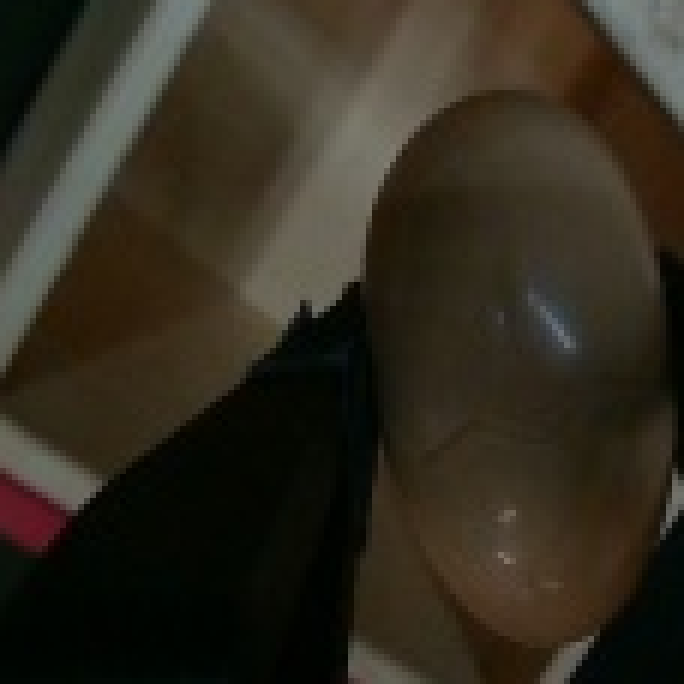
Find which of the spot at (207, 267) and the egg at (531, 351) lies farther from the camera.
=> The spot at (207, 267)
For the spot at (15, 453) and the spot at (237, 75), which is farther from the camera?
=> The spot at (237, 75)
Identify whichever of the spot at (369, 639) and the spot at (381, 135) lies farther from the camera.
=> The spot at (381, 135)
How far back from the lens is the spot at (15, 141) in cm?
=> 20.7 cm
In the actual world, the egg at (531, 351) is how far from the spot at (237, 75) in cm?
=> 12.3 cm
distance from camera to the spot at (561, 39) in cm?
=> 21.8 cm
